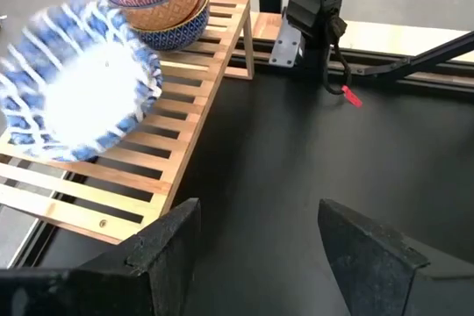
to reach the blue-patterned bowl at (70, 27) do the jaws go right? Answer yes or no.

no

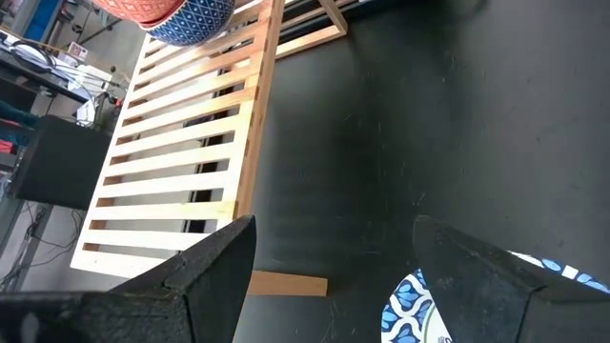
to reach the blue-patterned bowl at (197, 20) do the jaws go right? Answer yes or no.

no

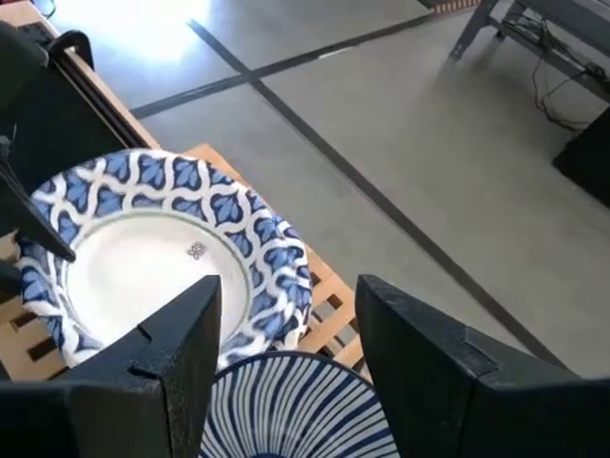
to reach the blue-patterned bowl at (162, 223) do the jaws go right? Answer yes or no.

no

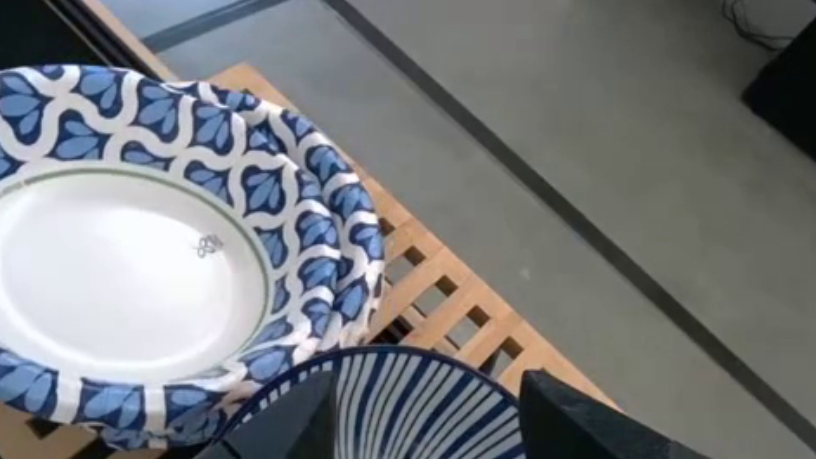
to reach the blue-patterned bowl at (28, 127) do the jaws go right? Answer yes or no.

no

